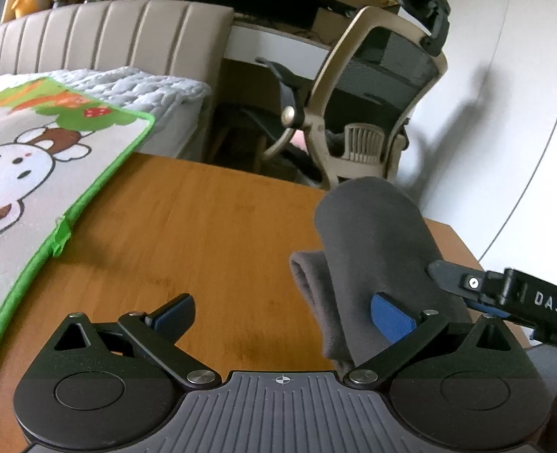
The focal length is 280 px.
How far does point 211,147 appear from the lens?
146.1 centimetres

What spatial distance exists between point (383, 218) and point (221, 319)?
0.420ft

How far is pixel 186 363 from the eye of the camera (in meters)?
0.07

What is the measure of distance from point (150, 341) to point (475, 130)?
109.4 centimetres

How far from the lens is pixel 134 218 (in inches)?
8.90

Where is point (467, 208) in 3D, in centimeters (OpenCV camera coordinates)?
(65.6, -6.6, 79.1)

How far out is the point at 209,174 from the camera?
327 millimetres

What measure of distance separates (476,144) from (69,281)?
3.625 ft

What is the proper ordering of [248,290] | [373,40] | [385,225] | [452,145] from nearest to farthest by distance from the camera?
1. [385,225]
2. [248,290]
3. [373,40]
4. [452,145]

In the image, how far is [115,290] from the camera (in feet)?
0.54

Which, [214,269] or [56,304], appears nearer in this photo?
[56,304]

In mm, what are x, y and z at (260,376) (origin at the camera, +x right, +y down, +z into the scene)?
(-5, 37, 61)

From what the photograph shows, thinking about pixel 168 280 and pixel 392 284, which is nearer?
pixel 392 284

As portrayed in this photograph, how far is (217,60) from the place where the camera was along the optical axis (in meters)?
0.96

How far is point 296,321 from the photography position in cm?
19.2

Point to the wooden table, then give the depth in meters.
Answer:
(215,230), 0.247 meters

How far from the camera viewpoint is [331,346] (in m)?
0.16

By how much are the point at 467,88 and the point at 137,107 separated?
1131mm
